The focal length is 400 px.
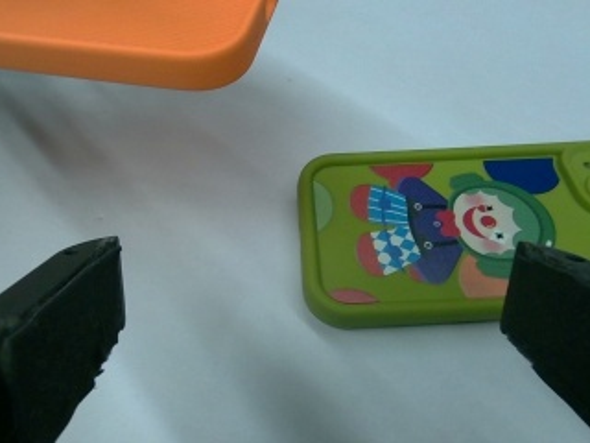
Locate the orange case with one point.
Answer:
[94,35]

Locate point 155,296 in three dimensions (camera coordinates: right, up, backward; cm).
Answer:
(-5.6, -3.0, -15.6)

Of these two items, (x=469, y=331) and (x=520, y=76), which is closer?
(x=469, y=331)

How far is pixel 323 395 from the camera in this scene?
0.135 m

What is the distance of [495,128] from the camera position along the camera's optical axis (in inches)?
7.78

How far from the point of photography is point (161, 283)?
159mm

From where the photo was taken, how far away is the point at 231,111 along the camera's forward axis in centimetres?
21.1

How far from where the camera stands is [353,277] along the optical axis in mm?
147

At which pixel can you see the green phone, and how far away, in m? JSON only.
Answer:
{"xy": [482, 229], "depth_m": 0.156}

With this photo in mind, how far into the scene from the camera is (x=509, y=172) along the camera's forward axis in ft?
0.557

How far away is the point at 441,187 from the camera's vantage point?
0.167 meters

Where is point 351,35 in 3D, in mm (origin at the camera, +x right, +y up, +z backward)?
(34, 112, -244)

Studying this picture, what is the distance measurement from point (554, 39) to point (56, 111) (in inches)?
11.19

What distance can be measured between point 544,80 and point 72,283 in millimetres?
239

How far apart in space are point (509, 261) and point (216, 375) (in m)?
0.113

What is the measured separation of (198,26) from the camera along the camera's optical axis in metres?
0.144

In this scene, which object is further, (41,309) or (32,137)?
(32,137)

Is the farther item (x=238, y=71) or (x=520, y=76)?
(x=520, y=76)

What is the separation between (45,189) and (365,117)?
163mm
